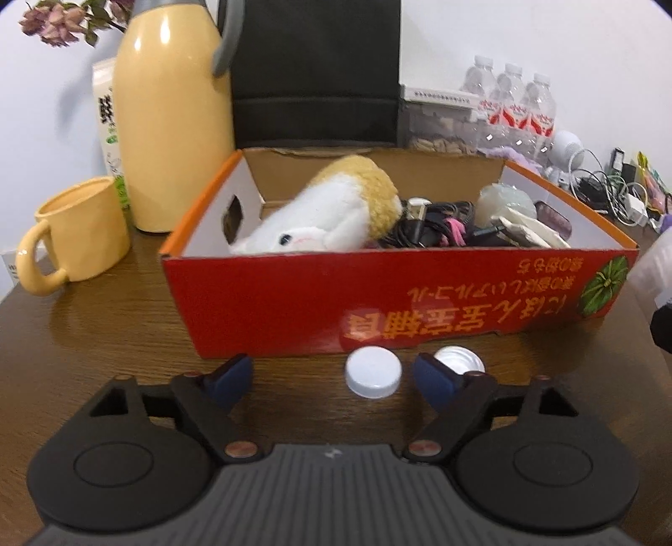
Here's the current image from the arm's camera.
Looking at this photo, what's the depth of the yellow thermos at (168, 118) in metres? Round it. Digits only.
0.24
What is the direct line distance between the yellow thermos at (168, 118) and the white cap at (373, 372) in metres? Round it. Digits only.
0.28
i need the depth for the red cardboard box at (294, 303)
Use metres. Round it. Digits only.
0.15
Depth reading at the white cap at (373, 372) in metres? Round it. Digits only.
0.16
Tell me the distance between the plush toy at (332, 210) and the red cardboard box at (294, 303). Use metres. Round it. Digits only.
0.06
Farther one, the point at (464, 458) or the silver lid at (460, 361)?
silver lid at (460, 361)
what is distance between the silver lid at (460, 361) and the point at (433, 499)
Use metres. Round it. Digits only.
0.13
